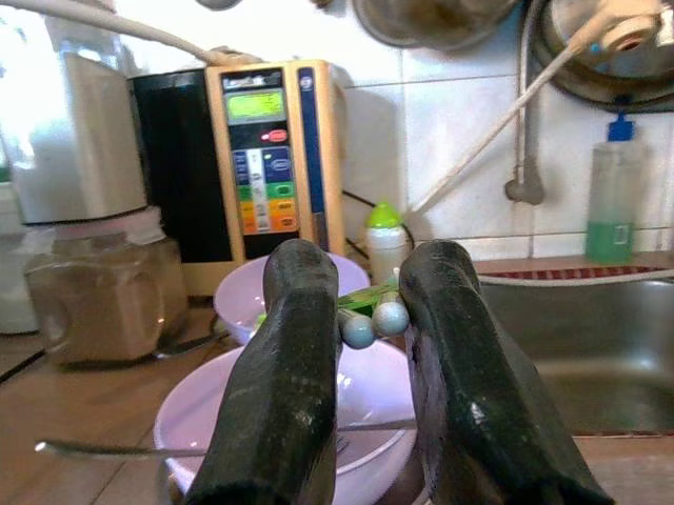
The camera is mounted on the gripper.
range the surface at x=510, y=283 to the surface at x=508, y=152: 7.9 inches
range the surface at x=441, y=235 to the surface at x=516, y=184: 5.2 inches
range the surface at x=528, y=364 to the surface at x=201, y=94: 19.3 inches
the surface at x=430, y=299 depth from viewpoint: 3.0 inches
